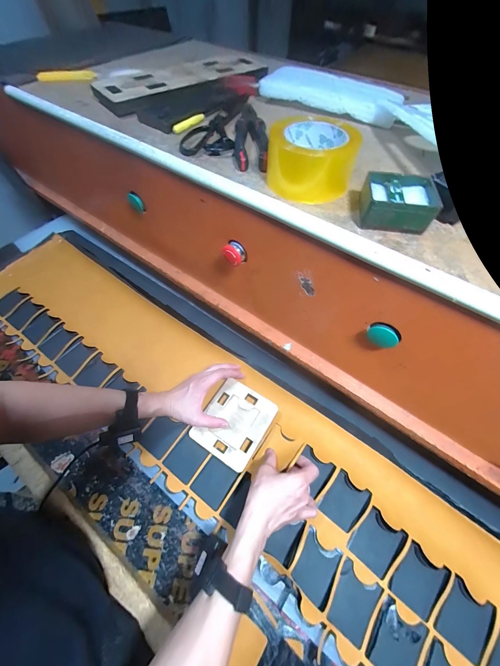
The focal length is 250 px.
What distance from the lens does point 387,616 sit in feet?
1.281

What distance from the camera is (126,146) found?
0.414m

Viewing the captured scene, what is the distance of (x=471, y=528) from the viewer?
42.5 cm

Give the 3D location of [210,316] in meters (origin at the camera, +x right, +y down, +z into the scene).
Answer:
(-0.106, -0.043, 0.673)

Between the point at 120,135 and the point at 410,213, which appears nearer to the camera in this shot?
the point at 410,213

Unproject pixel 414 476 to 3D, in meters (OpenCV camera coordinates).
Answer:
(0.306, 0.268, 0.472)

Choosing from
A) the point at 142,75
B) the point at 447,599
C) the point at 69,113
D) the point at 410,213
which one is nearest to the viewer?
the point at 410,213

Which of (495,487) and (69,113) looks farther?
(69,113)

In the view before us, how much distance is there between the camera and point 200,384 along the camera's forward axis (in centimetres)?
50.6

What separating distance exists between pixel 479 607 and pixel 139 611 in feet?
1.713

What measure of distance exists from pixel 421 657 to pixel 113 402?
0.602 m

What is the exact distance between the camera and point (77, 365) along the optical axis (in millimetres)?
595

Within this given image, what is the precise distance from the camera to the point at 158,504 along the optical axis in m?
0.483

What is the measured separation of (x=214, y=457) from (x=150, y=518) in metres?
0.159

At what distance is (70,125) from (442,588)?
3.344 ft

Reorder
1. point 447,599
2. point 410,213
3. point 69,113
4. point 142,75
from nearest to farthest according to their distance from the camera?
1. point 410,213
2. point 447,599
3. point 69,113
4. point 142,75

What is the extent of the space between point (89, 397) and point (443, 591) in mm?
638

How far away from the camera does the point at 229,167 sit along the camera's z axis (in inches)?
15.19

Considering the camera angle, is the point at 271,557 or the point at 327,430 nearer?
the point at 271,557

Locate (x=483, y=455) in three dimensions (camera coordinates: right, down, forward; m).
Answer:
(0.371, 0.195, 0.403)

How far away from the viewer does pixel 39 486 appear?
1.523 feet

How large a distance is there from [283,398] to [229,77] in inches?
27.67

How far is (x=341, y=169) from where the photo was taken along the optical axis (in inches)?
12.70
